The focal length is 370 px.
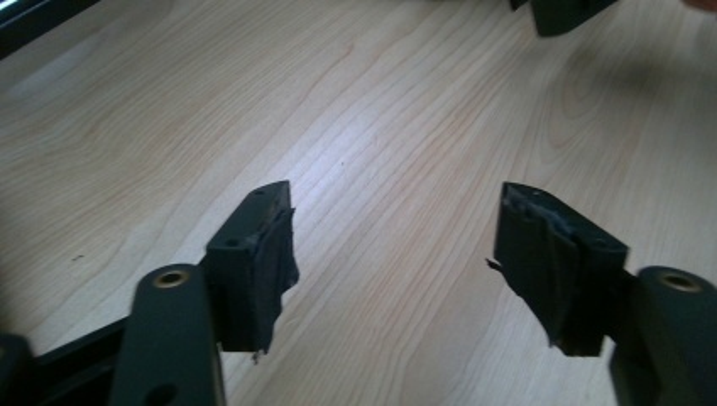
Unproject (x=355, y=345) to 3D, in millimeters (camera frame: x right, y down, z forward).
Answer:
(-1, 57, 147)

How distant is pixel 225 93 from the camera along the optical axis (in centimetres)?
18.4

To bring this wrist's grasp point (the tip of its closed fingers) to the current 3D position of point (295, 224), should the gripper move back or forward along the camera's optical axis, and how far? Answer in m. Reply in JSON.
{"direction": "forward", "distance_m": 0.051}

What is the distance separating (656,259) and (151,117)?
0.268m

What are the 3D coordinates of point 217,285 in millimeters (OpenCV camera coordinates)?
(-27, 16, 71)

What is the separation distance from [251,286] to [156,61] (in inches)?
6.48

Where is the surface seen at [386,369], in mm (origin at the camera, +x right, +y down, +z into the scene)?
(11, 66, 146)

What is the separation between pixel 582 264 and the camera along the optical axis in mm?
69

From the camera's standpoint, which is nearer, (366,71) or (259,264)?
(259,264)

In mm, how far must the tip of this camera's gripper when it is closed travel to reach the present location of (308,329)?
66

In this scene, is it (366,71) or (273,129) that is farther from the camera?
(366,71)

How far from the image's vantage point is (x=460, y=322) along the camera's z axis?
16.0cm

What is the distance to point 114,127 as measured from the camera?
0.164m

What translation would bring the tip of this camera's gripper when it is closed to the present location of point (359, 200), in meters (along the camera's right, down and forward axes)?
(-0.010, -0.003, 0.063)

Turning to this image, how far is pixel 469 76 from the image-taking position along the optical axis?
0.226m

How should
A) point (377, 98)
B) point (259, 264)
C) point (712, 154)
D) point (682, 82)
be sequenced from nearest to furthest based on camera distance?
point (259, 264) < point (377, 98) < point (712, 154) < point (682, 82)

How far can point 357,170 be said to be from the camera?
18.1 cm

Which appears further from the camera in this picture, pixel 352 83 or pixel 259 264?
pixel 352 83

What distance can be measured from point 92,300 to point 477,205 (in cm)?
17.1

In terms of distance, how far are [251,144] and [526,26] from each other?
0.709 ft

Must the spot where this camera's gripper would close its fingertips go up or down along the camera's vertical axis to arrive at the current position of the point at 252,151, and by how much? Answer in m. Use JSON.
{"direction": "up", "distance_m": 0.027}

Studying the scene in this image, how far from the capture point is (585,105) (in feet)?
0.780

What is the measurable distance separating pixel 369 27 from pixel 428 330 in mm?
179

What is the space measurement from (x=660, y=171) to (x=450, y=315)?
175 mm

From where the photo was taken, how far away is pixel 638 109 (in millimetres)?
247

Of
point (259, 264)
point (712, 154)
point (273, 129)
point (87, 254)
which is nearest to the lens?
point (259, 264)

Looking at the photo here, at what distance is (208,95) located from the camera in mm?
182
